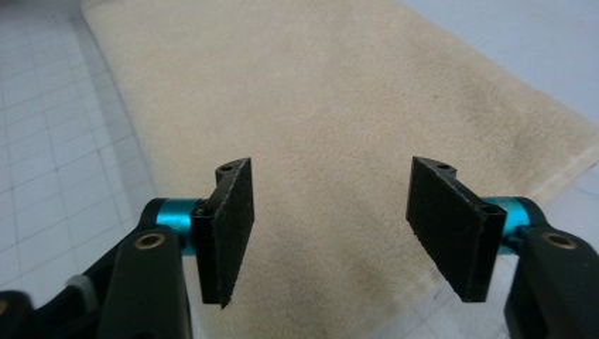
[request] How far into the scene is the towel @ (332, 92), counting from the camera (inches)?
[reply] Roughly 8.0 in
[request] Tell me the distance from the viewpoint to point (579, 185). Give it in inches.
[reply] Roughly 6.1 in
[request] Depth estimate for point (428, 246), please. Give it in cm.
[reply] Roughly 8.9 cm
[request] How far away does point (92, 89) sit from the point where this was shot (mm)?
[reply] Roughly 219 mm
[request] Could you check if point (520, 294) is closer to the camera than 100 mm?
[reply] Yes
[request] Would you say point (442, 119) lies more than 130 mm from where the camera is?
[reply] Yes
